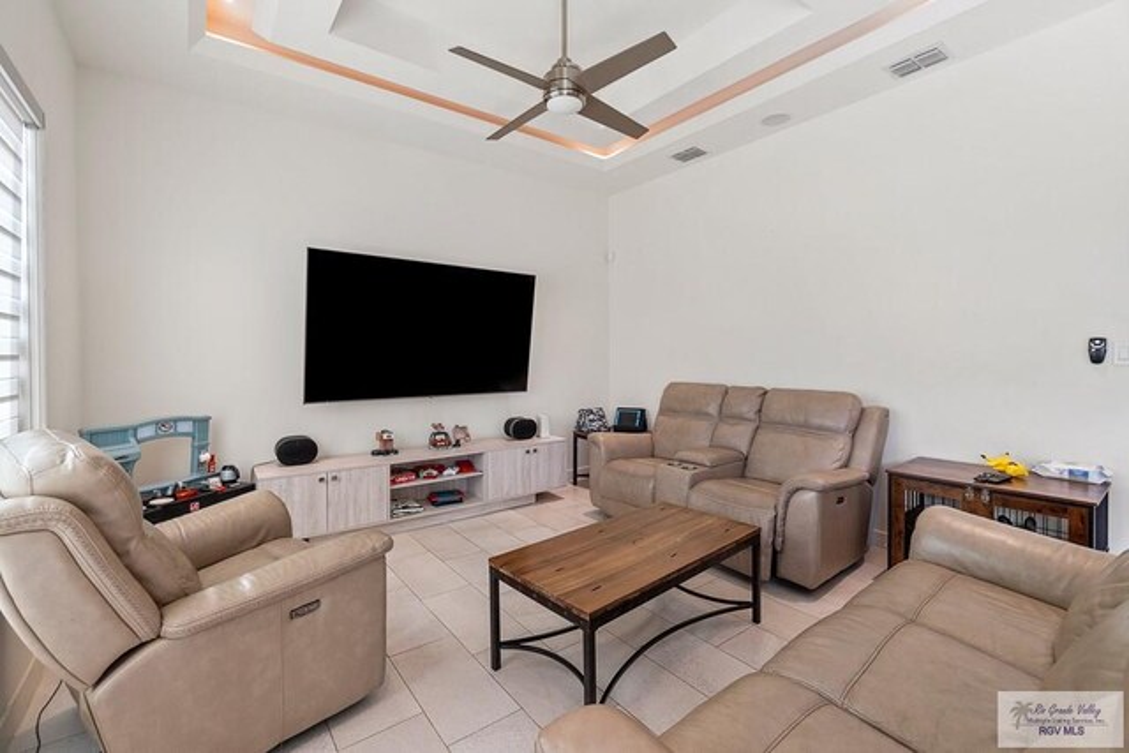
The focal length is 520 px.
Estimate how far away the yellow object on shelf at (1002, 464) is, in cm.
265.8
